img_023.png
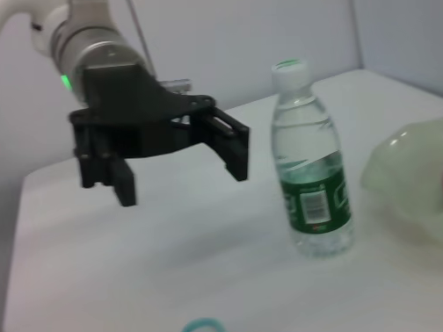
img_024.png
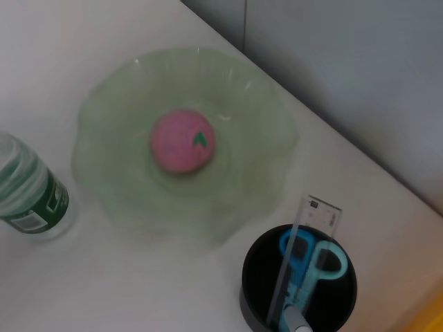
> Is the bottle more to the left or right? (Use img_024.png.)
left
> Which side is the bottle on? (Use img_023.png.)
right
